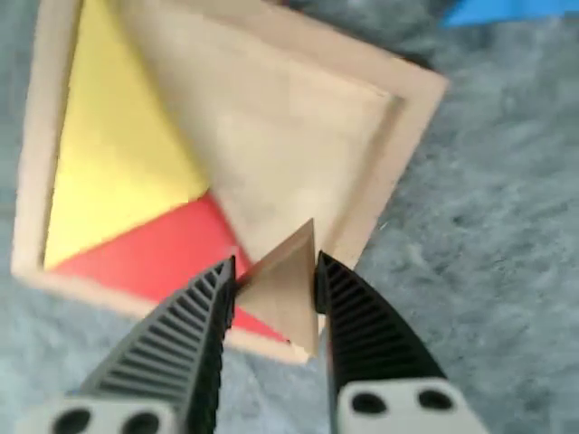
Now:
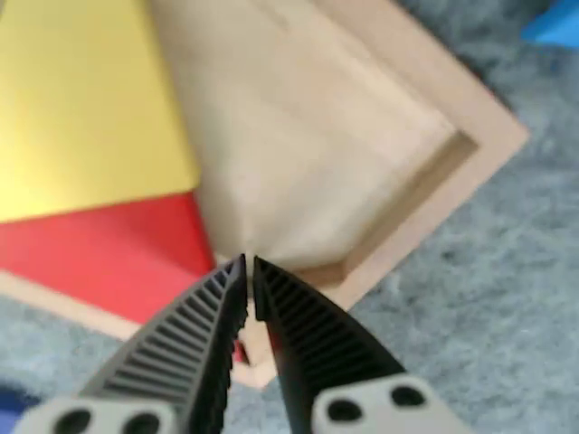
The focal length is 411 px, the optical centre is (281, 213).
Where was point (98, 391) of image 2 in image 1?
on the gripper
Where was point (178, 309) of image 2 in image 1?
on the gripper
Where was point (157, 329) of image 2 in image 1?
on the gripper
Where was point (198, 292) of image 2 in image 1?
on the gripper
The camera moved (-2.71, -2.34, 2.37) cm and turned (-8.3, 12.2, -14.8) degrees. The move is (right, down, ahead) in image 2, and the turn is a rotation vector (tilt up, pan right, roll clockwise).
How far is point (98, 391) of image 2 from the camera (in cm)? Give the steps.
Match in image 1: it moves with the camera, so can't triangulate
Estimated depth ~ 7.8 cm
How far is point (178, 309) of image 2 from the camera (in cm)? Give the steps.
Match in image 1: it moves with the camera, so can't triangulate
Estimated depth ~ 9.8 cm
